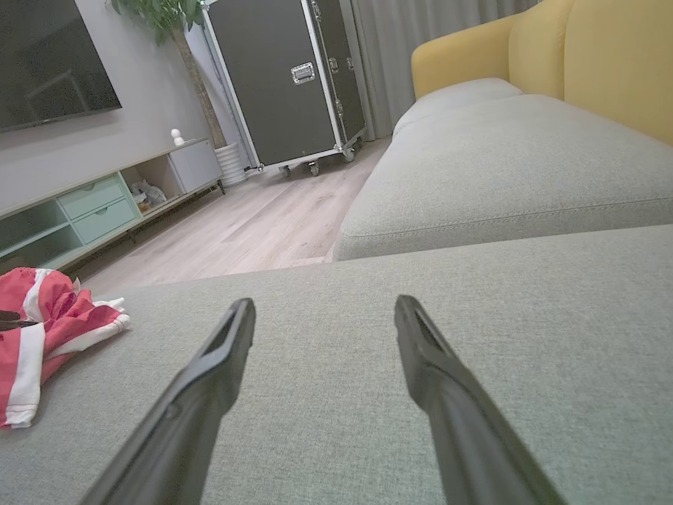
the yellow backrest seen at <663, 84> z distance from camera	64 centimetres.
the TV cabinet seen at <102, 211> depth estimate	201 centimetres.
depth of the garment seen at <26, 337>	30 centimetres.
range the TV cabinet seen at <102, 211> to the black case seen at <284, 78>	148 centimetres.
